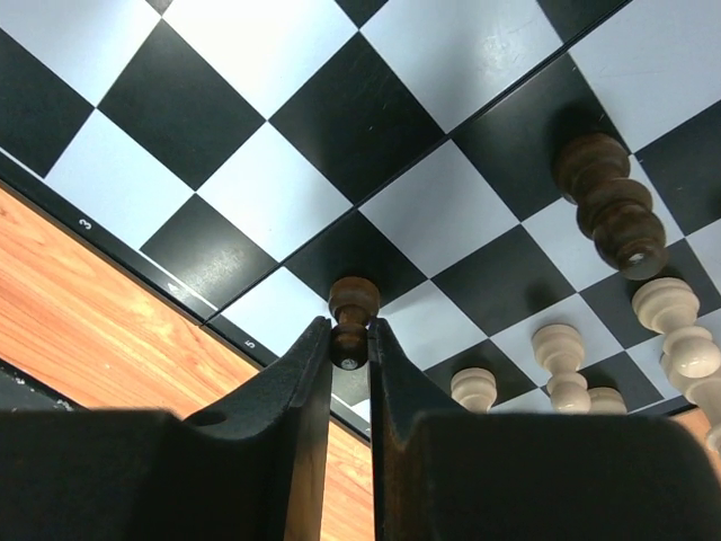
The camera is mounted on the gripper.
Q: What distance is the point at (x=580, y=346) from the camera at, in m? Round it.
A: Estimated at 0.15 meters.
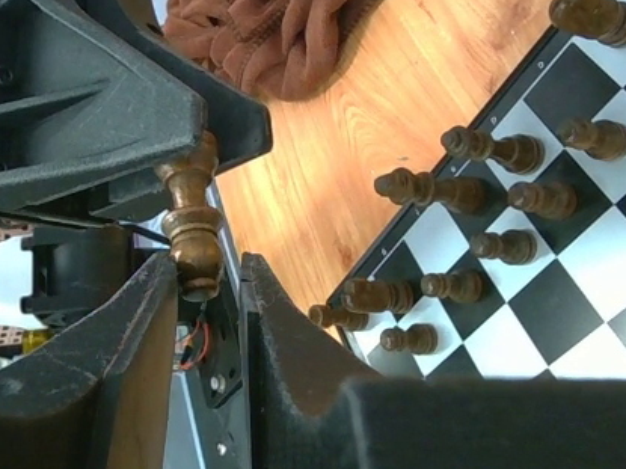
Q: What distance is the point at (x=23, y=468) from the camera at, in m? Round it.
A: Estimated at 0.05 meters.
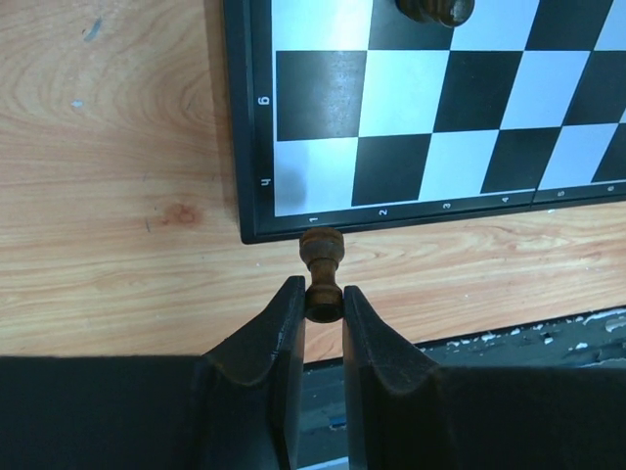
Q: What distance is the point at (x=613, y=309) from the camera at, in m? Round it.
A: Estimated at 0.32 meters.
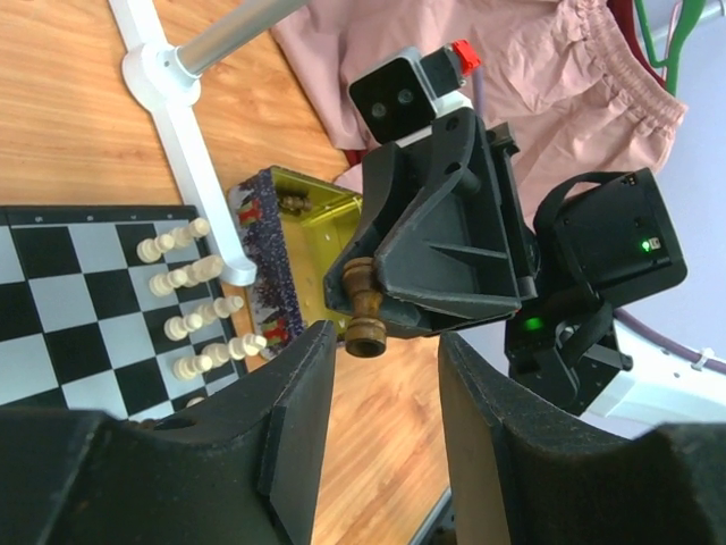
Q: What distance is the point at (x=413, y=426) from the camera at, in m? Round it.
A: Estimated at 0.63 meters.
